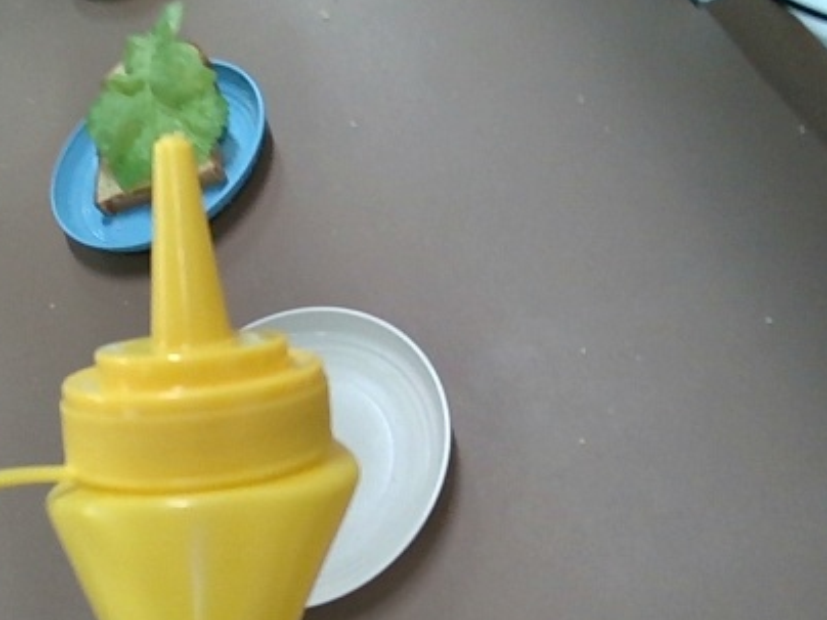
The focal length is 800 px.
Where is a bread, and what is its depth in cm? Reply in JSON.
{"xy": [113, 195], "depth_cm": 65.0}
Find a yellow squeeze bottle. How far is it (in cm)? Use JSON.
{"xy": [199, 502], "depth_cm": 10.1}
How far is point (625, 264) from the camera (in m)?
0.484
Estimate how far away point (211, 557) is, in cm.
10.1
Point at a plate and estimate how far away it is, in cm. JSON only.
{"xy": [385, 387], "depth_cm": 49.3}
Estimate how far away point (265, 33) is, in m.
0.707
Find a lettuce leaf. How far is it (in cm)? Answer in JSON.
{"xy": [162, 93], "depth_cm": 63.8}
